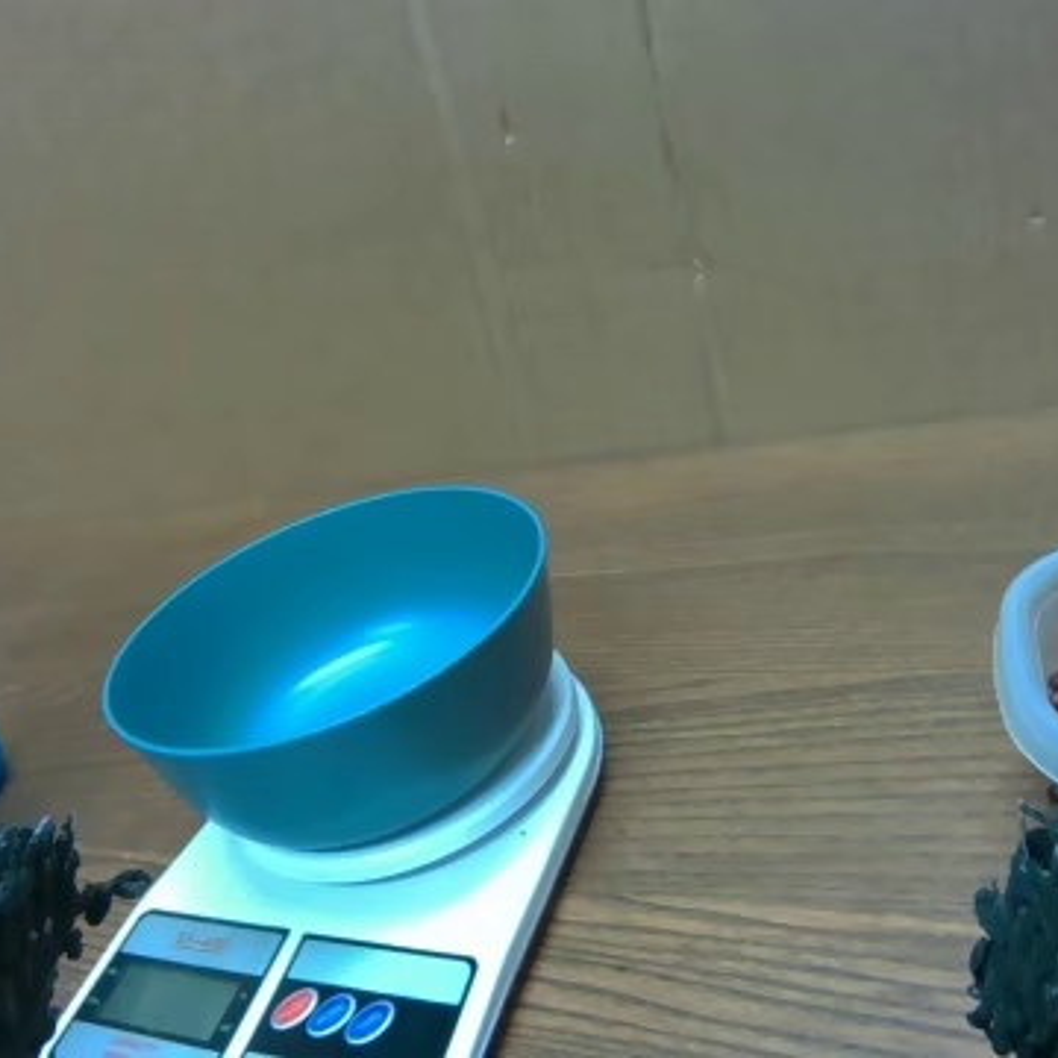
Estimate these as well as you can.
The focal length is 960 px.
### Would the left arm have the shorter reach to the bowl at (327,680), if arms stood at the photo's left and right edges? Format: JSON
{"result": "yes"}

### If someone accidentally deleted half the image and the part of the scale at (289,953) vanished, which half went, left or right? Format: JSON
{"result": "left"}

